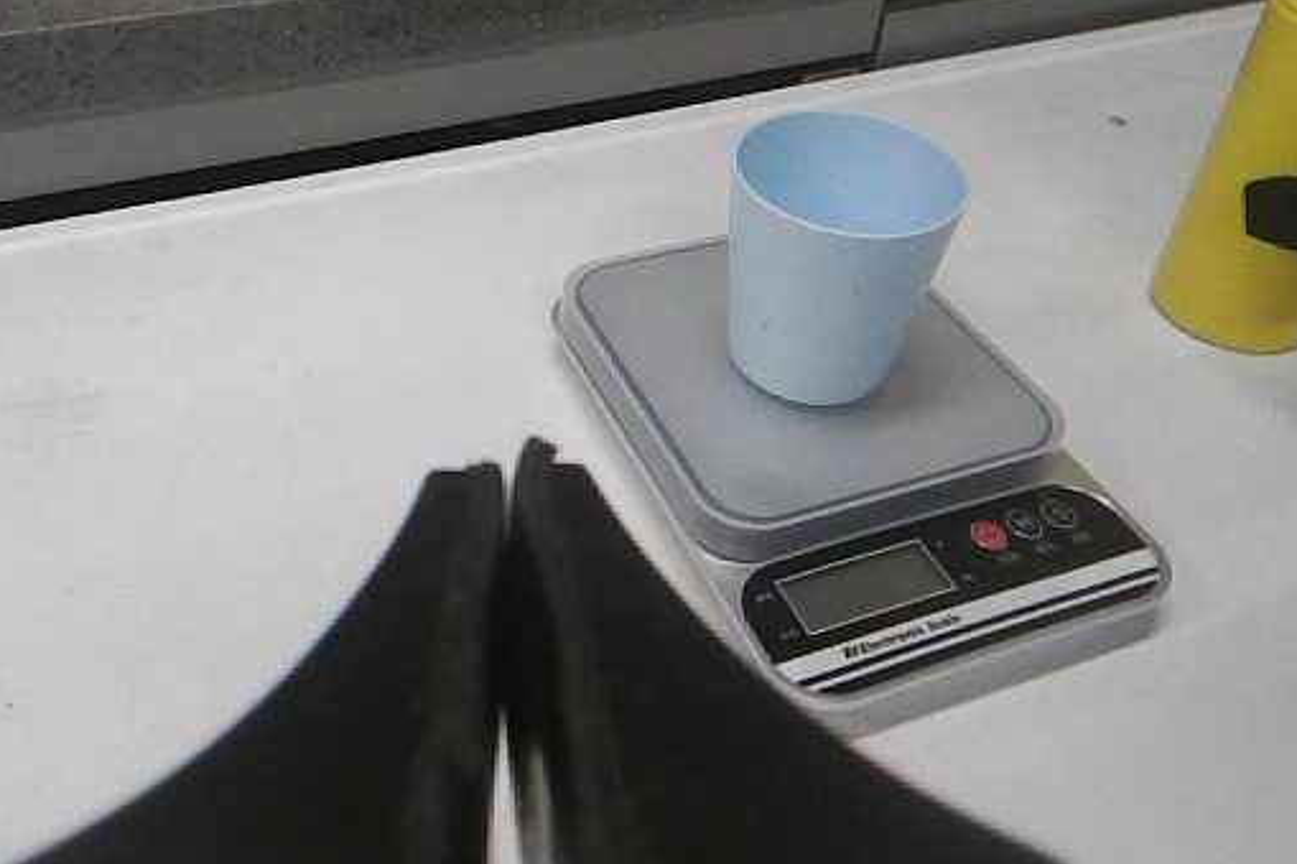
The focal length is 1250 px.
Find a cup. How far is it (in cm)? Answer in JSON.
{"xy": [849, 202], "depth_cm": 44.0}
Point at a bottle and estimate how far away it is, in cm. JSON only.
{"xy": [1234, 279], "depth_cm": 50.3}
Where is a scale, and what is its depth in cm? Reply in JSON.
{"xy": [905, 546], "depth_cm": 41.1}
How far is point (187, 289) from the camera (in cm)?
53.9
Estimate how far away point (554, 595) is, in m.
0.093
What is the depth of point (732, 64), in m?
0.685
